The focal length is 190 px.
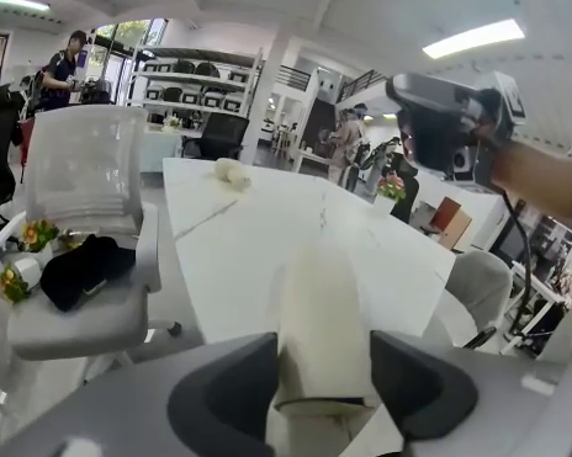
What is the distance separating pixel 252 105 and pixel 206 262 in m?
3.42

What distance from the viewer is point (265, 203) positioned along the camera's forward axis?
39.7 cm

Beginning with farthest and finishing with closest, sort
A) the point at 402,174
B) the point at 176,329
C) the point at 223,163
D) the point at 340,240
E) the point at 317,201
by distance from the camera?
the point at 402,174 > the point at 176,329 > the point at 317,201 > the point at 223,163 > the point at 340,240

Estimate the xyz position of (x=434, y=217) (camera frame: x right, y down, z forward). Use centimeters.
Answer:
(265.2, -25.2, 268.2)

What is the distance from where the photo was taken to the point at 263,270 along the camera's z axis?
8.27 inches

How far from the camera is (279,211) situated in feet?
1.25

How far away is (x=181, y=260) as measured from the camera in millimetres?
188

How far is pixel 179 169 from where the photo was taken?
0.45 meters

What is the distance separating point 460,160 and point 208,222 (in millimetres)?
345

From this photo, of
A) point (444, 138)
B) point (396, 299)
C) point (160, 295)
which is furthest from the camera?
point (160, 295)

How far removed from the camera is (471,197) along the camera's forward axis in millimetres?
2532

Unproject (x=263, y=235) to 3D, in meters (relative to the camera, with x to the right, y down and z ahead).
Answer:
(-0.034, 0.011, 0.278)

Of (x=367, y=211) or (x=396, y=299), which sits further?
(x=367, y=211)

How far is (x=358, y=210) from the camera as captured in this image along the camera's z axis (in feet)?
1.86

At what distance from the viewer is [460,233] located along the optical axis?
2477 mm

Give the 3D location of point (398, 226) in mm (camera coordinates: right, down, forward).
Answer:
(382, -14, 556)

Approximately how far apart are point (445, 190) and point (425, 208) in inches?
36.54

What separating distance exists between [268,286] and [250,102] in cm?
345.1

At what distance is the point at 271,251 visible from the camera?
0.809ft

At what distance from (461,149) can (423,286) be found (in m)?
0.23

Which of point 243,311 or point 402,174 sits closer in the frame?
point 243,311

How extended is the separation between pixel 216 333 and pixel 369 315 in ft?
0.51

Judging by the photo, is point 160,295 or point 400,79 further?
point 160,295
